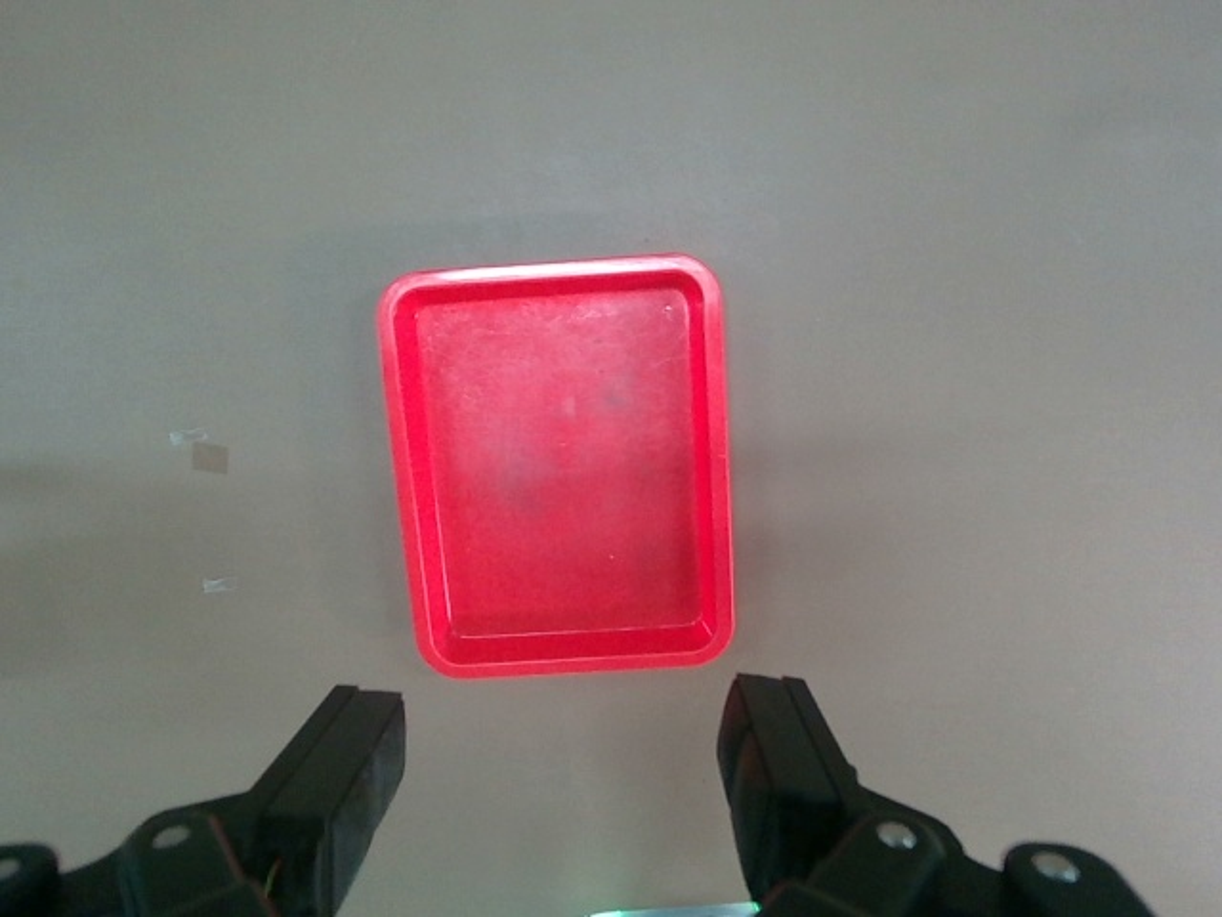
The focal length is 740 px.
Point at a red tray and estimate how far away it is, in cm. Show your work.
Location: (558, 390)
Endpoints: (547, 264), (571, 672)
Span in pixels = √((571 − 547)² + (672 − 264)²) = 409 px
Actual span ≈ 33.2 cm
Depth = focal length × actual span / span in pixels = 740 × 33.2 / 409 = 60.1 cm
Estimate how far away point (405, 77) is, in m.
0.56
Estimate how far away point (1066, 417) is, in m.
0.60
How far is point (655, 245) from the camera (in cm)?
57.9
